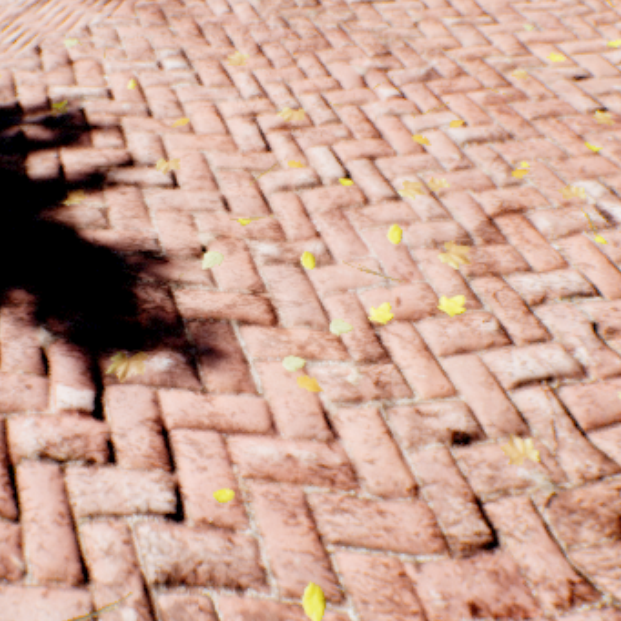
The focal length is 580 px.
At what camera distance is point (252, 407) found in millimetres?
2098

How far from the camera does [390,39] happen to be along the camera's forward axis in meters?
3.86

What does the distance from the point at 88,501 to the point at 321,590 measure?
0.78 meters

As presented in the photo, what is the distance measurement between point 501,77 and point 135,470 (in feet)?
9.90

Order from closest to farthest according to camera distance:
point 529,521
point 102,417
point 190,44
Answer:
point 529,521 → point 102,417 → point 190,44

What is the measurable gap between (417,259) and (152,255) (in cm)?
117

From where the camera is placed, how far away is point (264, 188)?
2876mm

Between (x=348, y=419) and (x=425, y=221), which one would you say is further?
(x=425, y=221)

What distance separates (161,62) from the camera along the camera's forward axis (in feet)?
12.1

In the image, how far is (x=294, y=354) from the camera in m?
2.25

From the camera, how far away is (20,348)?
7.27ft

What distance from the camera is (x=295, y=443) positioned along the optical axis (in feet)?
6.62

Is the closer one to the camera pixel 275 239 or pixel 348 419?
pixel 348 419

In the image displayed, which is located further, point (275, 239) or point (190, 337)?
point (275, 239)

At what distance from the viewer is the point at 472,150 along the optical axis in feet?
10.1

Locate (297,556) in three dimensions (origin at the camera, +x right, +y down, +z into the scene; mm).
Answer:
(-50, 725, 1790)

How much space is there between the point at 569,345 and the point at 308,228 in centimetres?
115

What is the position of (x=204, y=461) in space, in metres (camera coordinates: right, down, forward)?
(-0.36, 0.50, 1.96)

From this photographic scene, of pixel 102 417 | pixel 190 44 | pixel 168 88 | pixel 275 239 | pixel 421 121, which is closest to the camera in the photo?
pixel 102 417

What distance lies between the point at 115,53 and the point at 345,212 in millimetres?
2234

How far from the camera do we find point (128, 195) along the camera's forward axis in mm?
2826

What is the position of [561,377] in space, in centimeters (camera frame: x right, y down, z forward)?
(87, 23, 222)

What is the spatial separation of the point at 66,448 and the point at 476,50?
132 inches
